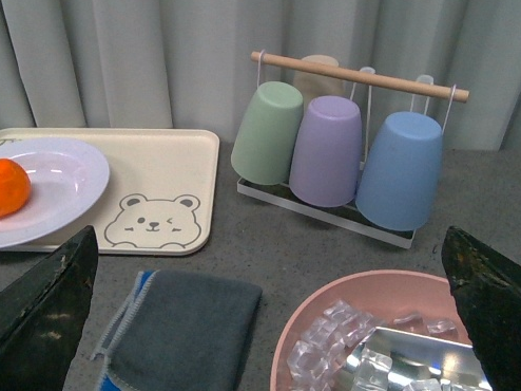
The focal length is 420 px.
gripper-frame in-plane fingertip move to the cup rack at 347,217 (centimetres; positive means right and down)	13.6, 26.3
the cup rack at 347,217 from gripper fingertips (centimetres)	43.6
